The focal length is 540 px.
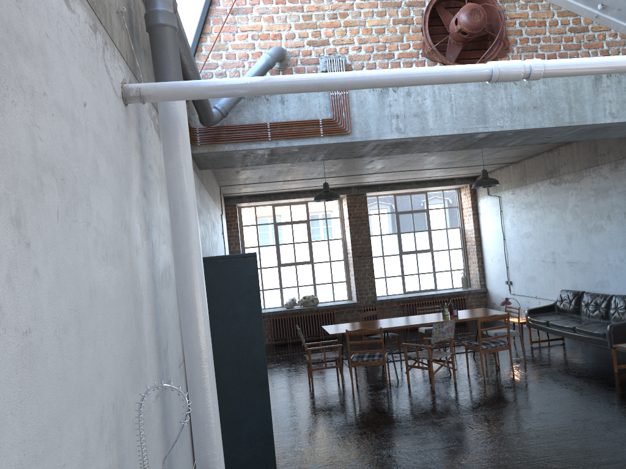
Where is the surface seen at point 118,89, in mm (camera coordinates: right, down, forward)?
(-913, -681, 2542)

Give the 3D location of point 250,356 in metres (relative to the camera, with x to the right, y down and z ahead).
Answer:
(-0.60, 1.18, 5.26)

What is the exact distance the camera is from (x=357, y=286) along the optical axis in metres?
14.4

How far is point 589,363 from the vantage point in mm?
8849

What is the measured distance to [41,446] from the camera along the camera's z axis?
4.30ft

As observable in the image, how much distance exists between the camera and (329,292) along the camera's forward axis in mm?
15100

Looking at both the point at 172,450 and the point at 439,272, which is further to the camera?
the point at 439,272

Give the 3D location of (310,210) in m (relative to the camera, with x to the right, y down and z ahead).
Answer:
(-0.08, -0.66, 15.14)

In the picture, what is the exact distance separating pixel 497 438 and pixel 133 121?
5.16 m

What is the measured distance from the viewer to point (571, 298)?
33.4 ft

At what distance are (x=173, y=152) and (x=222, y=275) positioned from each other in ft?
8.32

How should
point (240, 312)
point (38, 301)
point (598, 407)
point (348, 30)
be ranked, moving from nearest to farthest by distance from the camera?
point (38, 301)
point (240, 312)
point (348, 30)
point (598, 407)

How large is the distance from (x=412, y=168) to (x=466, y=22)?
620cm

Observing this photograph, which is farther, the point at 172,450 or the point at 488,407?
the point at 488,407

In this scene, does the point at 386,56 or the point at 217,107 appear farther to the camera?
the point at 386,56

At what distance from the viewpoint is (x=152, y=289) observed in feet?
9.62

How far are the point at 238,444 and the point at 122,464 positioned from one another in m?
3.41

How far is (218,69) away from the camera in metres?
5.99

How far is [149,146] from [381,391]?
6.27m

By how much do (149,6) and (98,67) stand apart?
897 millimetres

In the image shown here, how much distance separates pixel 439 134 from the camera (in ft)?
20.1

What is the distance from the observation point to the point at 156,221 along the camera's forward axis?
3.28m

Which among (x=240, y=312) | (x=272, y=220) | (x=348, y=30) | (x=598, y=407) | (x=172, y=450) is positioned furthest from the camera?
(x=272, y=220)
